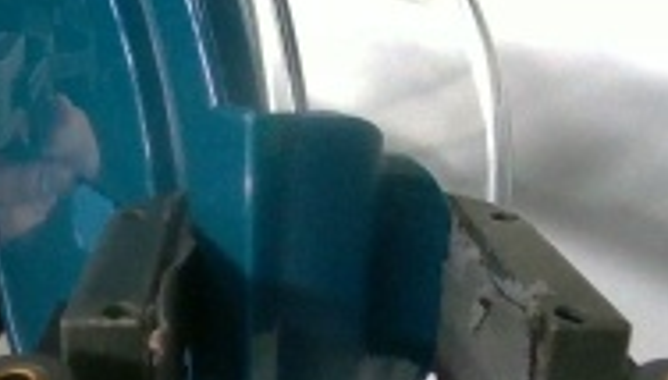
The spot at 289,165 lies at roughly 87 mm from the camera.
The spot at 346,225 is at a depth of 91 mm.
The z-distance from the camera to the spot at 23,161 is 193 mm.
The z-distance from the camera to the spot at 310,154 is 88 mm.
